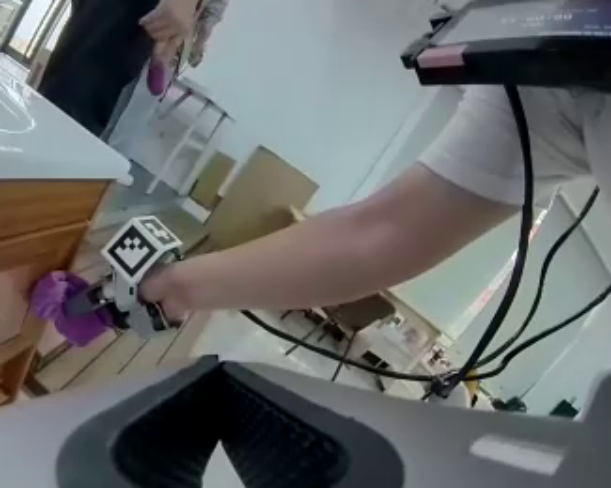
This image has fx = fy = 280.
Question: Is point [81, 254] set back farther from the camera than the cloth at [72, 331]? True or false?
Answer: True.

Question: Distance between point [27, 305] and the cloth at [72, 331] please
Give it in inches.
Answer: About 3.4 in.

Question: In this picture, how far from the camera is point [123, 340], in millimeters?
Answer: About 884 mm.

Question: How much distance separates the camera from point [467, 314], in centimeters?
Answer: About 310.9 cm.

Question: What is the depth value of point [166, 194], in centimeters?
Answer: About 201.8 cm.

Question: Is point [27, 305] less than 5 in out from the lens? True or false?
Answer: False.

